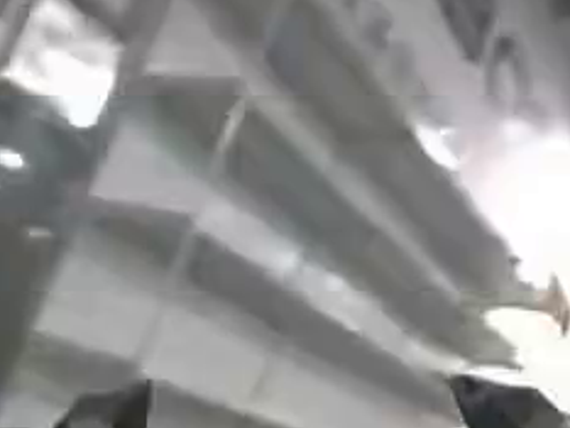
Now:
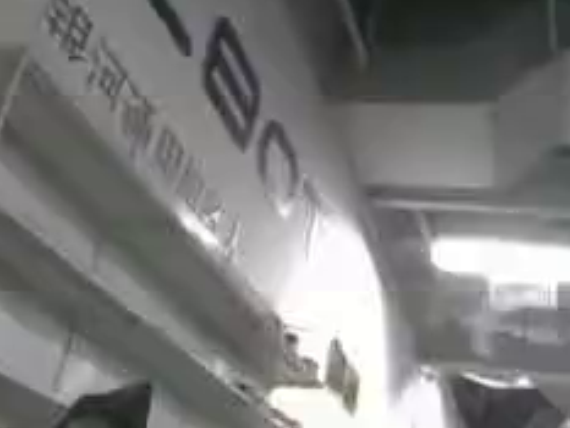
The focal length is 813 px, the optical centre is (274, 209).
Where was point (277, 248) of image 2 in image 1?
[502, 169]
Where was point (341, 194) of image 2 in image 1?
[569, 114]
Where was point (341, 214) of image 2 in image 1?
[569, 135]
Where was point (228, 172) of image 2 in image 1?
[458, 88]
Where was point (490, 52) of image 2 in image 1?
out of view
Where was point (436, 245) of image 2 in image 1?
out of view
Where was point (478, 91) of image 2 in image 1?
out of view
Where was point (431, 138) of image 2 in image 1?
out of view
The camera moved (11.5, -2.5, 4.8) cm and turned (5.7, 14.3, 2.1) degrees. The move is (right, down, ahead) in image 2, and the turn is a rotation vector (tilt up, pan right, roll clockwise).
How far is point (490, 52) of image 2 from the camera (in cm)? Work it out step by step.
Match in image 1: out of view, so can't triangulate
Depth by eye ≈ 574.4 cm
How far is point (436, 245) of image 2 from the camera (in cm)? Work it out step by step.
Match in image 1: out of view, so can't triangulate
Depth by eye ≈ 823.8 cm
